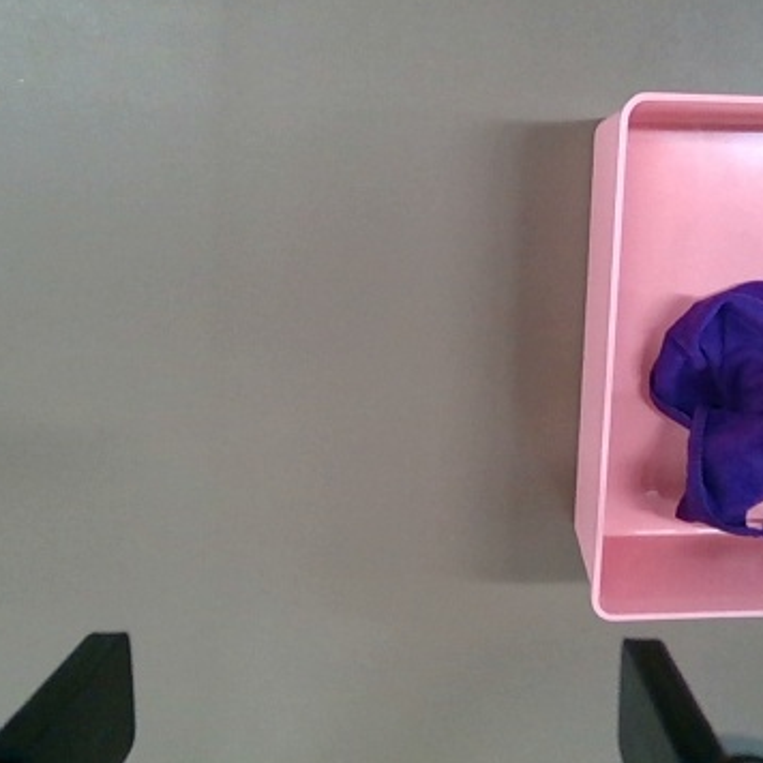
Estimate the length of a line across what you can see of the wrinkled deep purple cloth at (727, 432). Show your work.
True size ≈ 16.6 cm
Edges: (717, 525), (745, 283)
Size in the image = √((745 − 717)² + (525 − 283)²) = 244 px
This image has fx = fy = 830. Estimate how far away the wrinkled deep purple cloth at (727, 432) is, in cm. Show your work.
Distance = focal length × true size / size in the image = 830 × 16.6 / 244 = 56.5 cm
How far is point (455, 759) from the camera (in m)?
0.66
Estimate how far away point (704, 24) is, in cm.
53.8
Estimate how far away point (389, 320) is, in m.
0.57
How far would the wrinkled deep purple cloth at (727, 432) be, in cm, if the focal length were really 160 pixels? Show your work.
Distance = focal length × true size / size in the image = 160 × 16.6 / 244 = 10.9 cm
